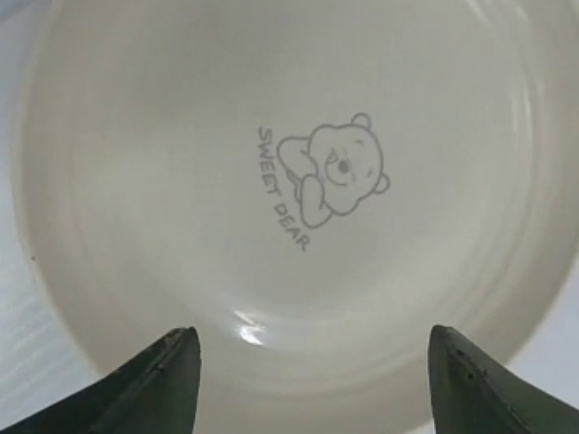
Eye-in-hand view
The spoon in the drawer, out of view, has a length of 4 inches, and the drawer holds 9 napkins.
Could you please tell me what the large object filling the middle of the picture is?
A cream-coloured plate

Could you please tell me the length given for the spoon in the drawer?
4 inches

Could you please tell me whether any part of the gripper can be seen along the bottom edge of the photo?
Yes, it can

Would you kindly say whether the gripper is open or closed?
The gripper is open, with its two dark fingers wide apart.

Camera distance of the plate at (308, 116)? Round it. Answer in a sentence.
The camera's distance to the plate at (308, 116) comes out to 23 cm.

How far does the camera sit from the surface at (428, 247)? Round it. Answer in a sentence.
The camera is separated from the surface at (428, 247) by 25 cm.

